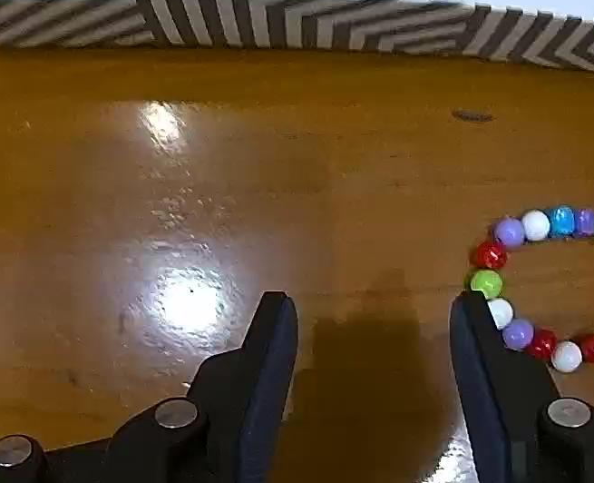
What's the range from the camera to the spot at (42, 416)? In cm, please. Answer: Approx. 16.3 centimeters.
What's the range from the camera to the spot at (355, 133)? In cm, please. Answer: Approx. 17.8 centimeters.
What's the range from the camera to the spot at (15, 185)? In cm, please. Answer: Approx. 17.8 centimeters.
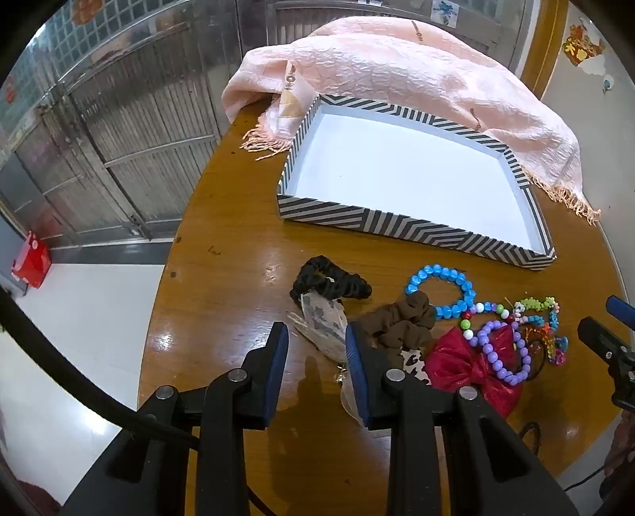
What's the range from the camera to the spot at (152, 246)? In cm, please. Answer: Approx. 118.2 centimeters.
What's the range from the camera to the spot at (153, 130)? In cm, please. Answer: Approx. 62.9 centimeters.
What's the range from the camera to the spot at (199, 401)? In cm, please. Answer: Approx. 6.8 centimeters.
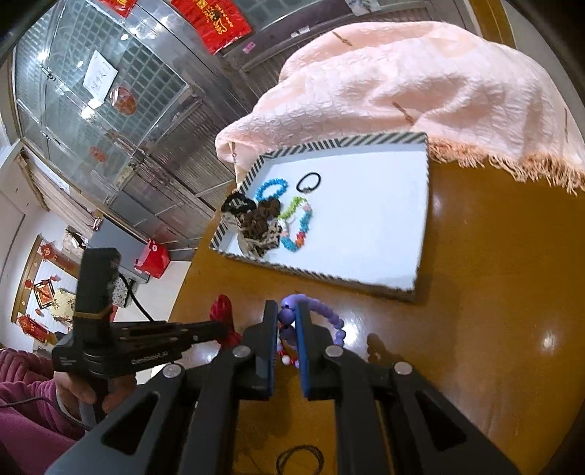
What's the range from the camera to the spot at (304, 425)? In cm, please. Answer: Approx. 18.4 centimeters.
What's the range from the camera to the spot at (132, 349)? In cm, please. Answer: Approx. 12.6 centimeters.
What's the range from the camera to the spot at (361, 238)? In cm, please. Answer: Approx. 26.2 centimeters.
